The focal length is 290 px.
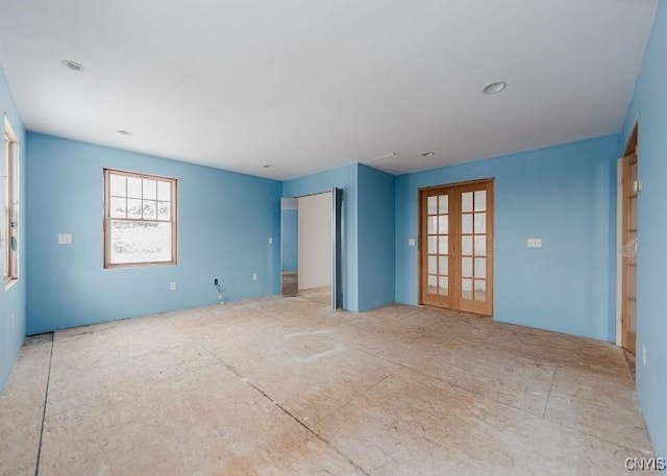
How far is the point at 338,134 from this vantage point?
3.55 meters

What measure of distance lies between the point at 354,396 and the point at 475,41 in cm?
261

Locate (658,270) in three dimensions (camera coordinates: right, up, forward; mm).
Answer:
(1757, -175, 1558)

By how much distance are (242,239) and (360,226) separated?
240 centimetres

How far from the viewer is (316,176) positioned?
5520mm

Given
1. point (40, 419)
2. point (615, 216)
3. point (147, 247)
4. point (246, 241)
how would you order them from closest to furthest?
1. point (40, 419)
2. point (615, 216)
3. point (147, 247)
4. point (246, 241)

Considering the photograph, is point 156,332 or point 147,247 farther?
point 147,247

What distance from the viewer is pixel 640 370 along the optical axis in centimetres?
206

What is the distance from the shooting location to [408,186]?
17.6 ft

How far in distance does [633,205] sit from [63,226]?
22.1 feet

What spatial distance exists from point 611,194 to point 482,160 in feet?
5.25

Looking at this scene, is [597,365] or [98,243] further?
[98,243]

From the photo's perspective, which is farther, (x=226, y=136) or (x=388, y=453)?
(x=226, y=136)

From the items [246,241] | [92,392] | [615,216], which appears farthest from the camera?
[246,241]

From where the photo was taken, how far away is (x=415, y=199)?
5.27m

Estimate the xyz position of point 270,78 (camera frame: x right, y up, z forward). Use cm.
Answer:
(-51, 128, 232)

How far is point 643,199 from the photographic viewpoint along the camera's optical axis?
6.31ft

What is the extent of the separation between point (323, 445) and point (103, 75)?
3114mm

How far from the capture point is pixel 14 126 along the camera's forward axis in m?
2.83

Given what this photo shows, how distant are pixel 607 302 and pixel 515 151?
2224mm

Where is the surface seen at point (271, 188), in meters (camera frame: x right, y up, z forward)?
(-1.32, 1.07, 6.13)

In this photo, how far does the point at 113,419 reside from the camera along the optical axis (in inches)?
74.9

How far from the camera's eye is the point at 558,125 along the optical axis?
3195 millimetres
